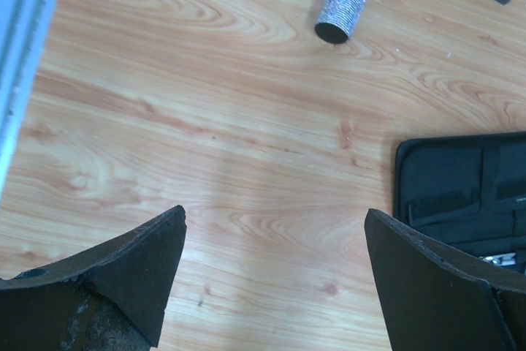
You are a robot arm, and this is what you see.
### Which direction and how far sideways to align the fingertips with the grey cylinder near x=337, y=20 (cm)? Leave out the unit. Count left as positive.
-6.0

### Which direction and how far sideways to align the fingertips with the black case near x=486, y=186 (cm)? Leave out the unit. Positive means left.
-23.4

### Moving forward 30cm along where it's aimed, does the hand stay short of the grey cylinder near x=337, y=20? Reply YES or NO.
NO

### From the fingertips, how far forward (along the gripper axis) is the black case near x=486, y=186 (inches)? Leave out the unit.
5.3

